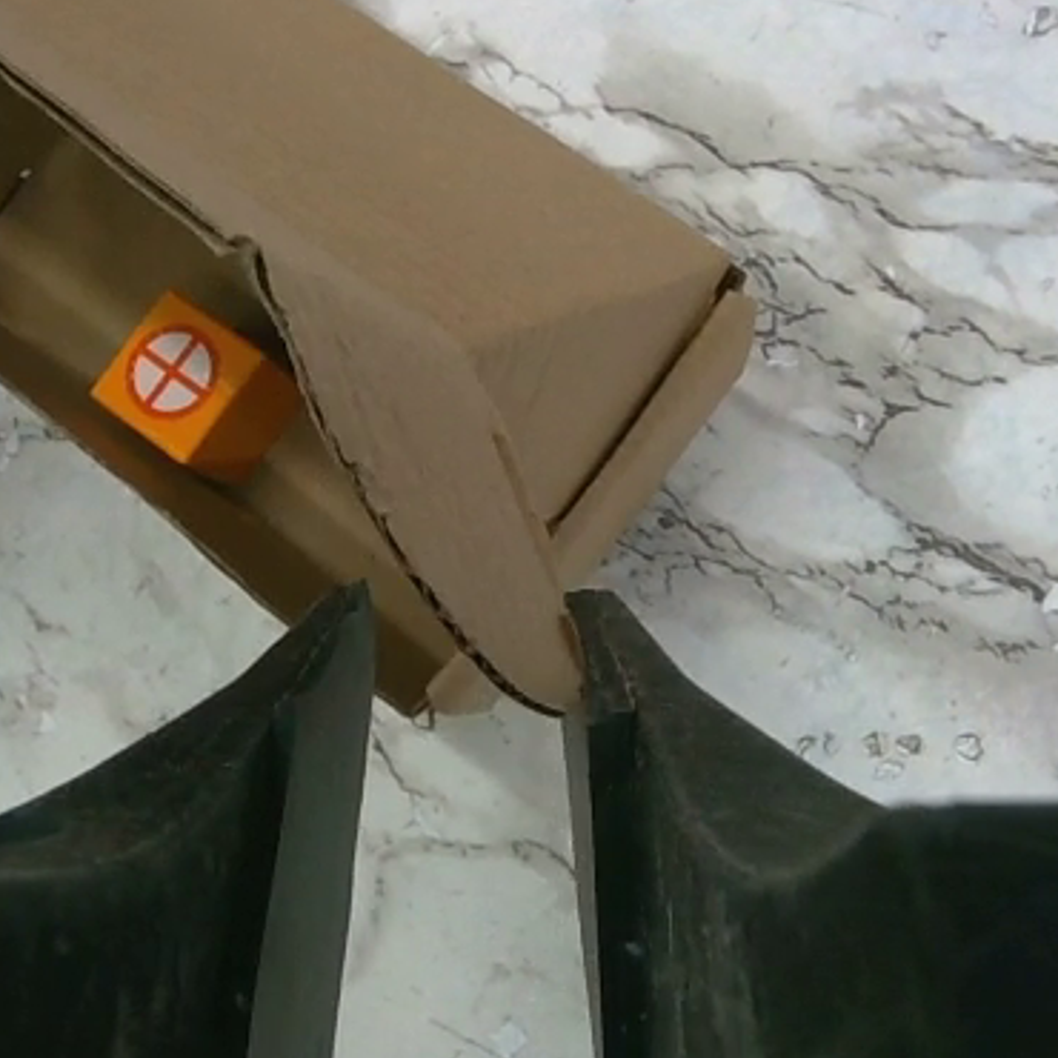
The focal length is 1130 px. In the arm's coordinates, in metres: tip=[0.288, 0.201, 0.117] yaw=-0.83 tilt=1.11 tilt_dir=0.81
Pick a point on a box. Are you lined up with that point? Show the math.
Box: pixel (101, 107)
Spot straight below the gripper: (465, 606)
Error right in the image ≈ -0.038 m
Error up in the image ≈ 0.056 m
Image right, in the arm's axes = (cos(yaw), sin(yaw)) = (cos(-0.83), sin(-0.83)) = (0.675, -0.738)
Image up, in the arm's axes = (-sin(yaw), cos(yaw)) = (0.738, 0.675)
Move = error right × image right + error up × image up = -0.038 × (0.675, -0.738) + 0.056 × (0.738, 0.675) = (0.016, 0.066) m
New position = tip + move = (0.288, 0.201) + (0.016, 0.066) = (0.304, 0.267) m
Distance to move = √(0.016² + 0.066²) = 0.068 m
Lined up (within 0.02 m)? 0.068 ≥ 0.02, so no
